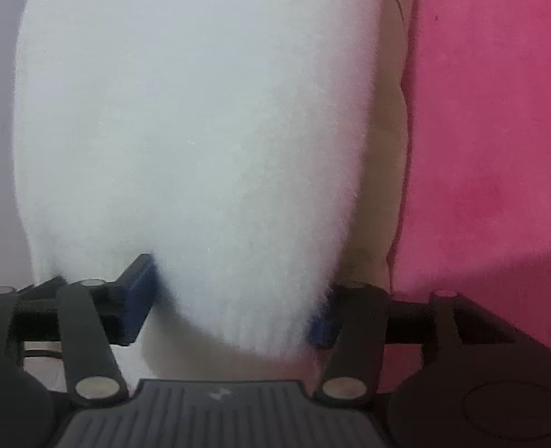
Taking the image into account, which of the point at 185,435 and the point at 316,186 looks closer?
the point at 185,435

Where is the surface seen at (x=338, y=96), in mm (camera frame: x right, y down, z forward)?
(17, -34, 108)

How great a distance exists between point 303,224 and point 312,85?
0.037m

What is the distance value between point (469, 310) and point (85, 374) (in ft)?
0.253

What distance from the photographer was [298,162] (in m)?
0.105

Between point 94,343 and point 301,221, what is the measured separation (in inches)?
2.24

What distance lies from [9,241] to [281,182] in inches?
38.73

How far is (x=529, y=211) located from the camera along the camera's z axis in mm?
126

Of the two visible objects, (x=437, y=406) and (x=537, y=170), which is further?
(x=537, y=170)

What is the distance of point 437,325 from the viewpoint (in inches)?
3.13

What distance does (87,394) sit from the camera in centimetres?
5.5

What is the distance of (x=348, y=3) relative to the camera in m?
0.108

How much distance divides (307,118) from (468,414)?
0.080m

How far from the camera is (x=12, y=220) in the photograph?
860 mm

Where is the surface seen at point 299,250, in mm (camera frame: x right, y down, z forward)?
(6, 6, 104)

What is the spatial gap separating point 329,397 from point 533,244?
101 mm

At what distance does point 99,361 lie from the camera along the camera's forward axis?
0.065 meters

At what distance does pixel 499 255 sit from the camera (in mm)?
129

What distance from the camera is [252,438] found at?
2.01 inches

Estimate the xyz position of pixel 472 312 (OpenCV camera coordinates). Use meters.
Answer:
(0.043, 0.020, 0.083)
